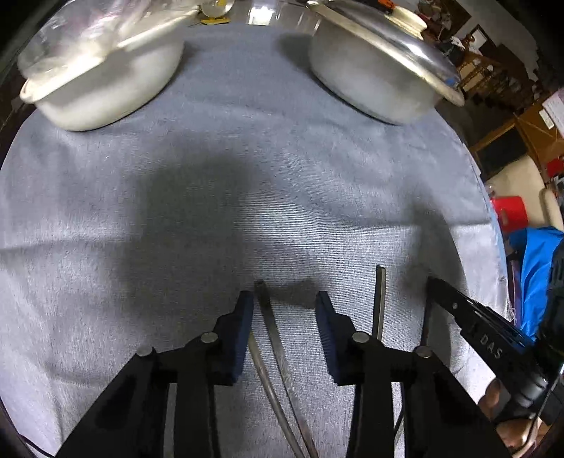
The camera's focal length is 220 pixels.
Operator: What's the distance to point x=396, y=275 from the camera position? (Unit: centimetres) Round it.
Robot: 16 centimetres
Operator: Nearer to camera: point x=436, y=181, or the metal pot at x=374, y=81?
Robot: the metal pot at x=374, y=81
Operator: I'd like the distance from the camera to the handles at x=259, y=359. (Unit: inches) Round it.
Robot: 5 inches
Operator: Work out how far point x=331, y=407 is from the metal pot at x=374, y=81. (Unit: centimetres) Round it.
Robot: 29 centimetres
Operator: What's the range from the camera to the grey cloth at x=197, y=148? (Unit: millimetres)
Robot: 142 millimetres
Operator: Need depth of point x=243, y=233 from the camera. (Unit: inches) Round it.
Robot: 5 inches
